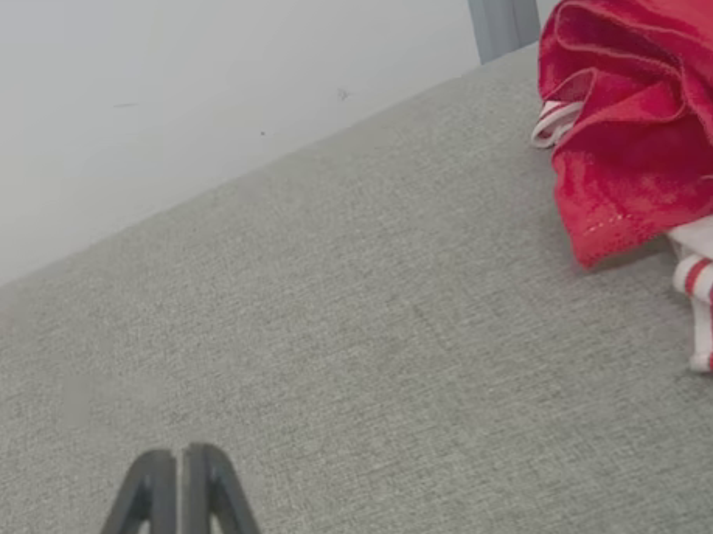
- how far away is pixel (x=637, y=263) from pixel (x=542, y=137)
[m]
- Approximately 0.092 m.
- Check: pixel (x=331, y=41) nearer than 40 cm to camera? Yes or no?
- No.
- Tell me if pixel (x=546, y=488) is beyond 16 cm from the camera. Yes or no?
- Yes.
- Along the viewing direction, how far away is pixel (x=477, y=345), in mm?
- Approximately 254 mm.
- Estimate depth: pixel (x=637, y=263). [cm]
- Approximately 26.6 cm.
